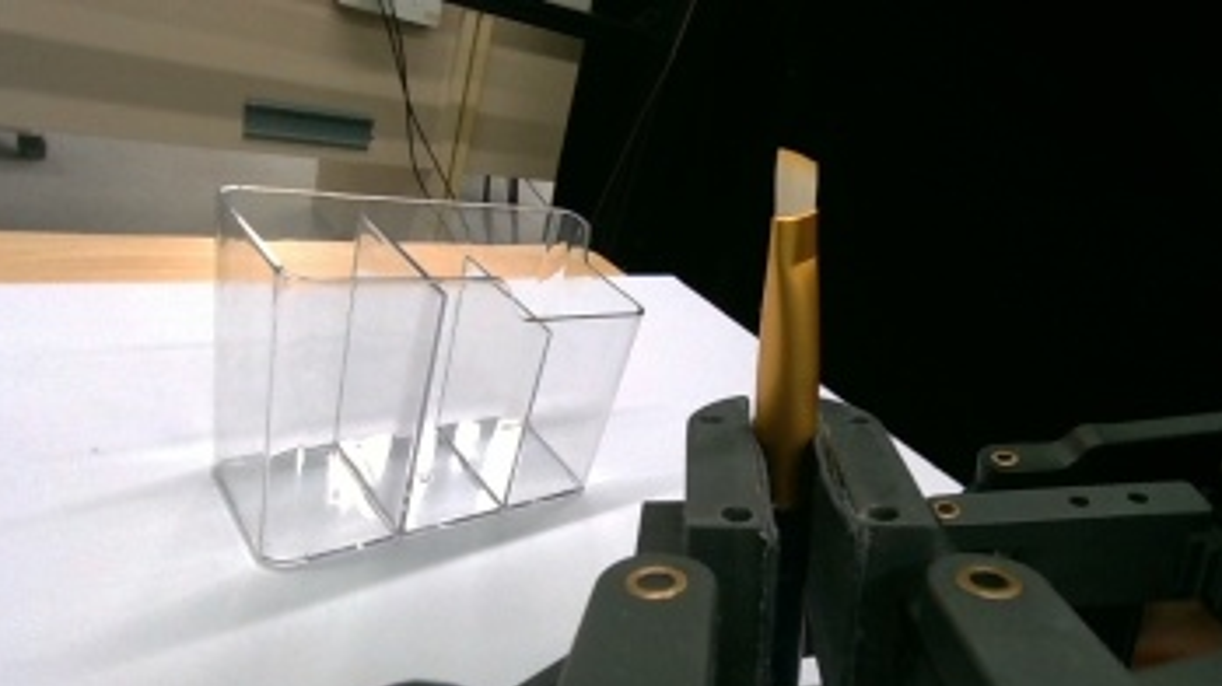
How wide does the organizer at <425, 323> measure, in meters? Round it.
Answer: roughly 0.13 meters
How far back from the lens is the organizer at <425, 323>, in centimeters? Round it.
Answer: 22 centimeters or so.
